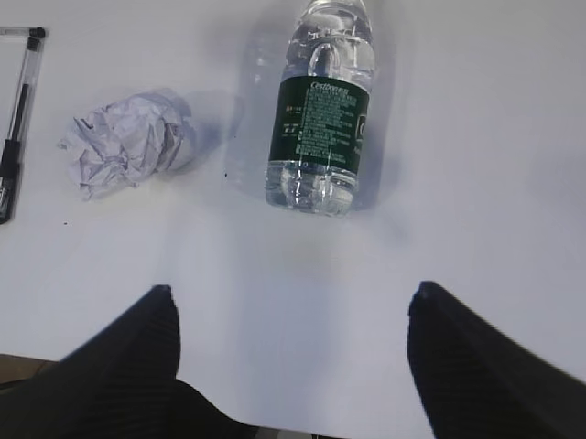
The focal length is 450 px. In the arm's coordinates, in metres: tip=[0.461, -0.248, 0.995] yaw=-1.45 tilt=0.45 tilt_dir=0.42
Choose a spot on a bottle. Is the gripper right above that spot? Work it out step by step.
Bottle: at (316, 146)
Spot straight below the gripper: (325, 237)
Gap right in the picture ~ -0.003 m
Gap up in the picture ~ 0.059 m
Picture right, in the arm's axes = (cos(yaw), sin(yaw)) = (cos(-1.45), sin(-1.45)) = (0.121, -0.993)
Picture up, in the arm's axes = (-sin(yaw), cos(yaw)) = (0.993, 0.121)
Move = gap right * picture right + gap up * picture up = -0.003 * (0.121, -0.993) + 0.059 * (0.993, 0.121) = (0.058, 0.010) m
Goal = tip + move = (0.461, -0.248) + (0.058, 0.010) = (0.519, -0.238) m
Distance to move = sqrt(0.058**2 + 0.010**2) = 0.059 m
Lined up (within 0.02 m)? 0.059 >= 0.02, so no
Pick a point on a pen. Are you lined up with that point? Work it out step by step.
Pen: at (13, 144)
Spot straight below the gripper: (325, 237)
Gap right in the picture ~ -0.241 m
Gap up in the picture ~ 0.073 m
Picture right, in the arm's axes = (cos(yaw), sin(yaw)) = (cos(-1.45), sin(-1.45)) = (0.121, -0.993)
Picture up, in the arm's axes = (-sin(yaw), cos(yaw)) = (0.993, 0.121)
Move = gap right * picture right + gap up * picture up = -0.241 * (0.121, -0.993) + 0.073 * (0.993, 0.121) = (0.043, 0.248) m
Goal = tip + move = (0.461, -0.248) + (0.043, 0.248) = (0.504, 0.000) m
Distance to move = sqrt(0.043**2 + 0.248**2) = 0.252 m
Lined up (within 0.02 m)? 0.252 >= 0.02, so no
